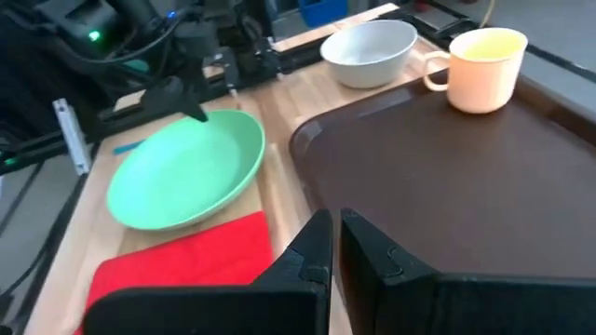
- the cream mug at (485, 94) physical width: 11 centimetres
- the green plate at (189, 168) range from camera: 51 centimetres
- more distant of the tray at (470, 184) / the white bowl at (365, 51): The white bowl
